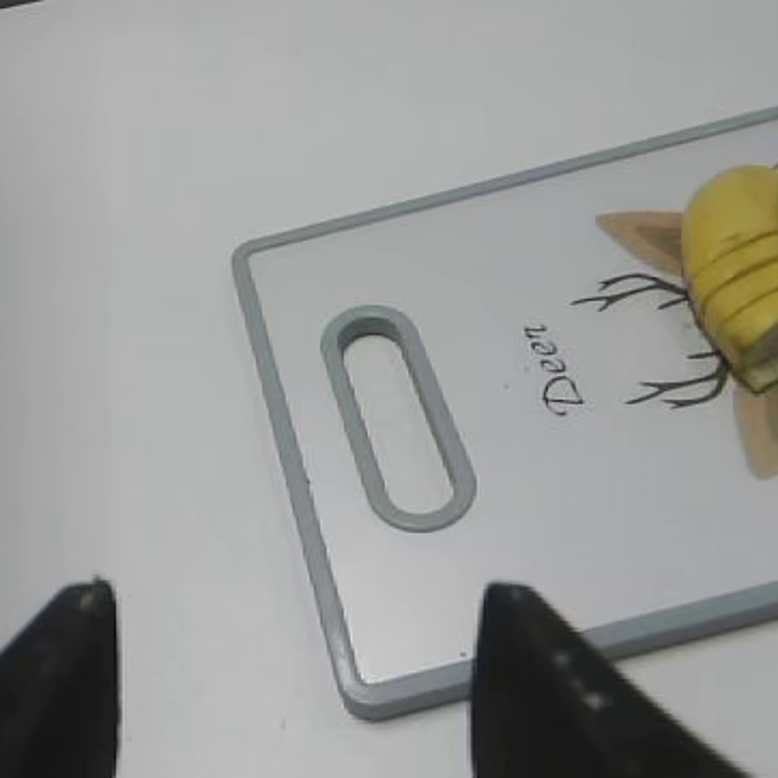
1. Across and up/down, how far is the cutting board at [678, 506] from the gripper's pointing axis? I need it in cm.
right by 13.5 centimetres, then down by 9.5 centimetres
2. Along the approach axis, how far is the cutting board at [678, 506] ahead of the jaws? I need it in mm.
around 227 millimetres
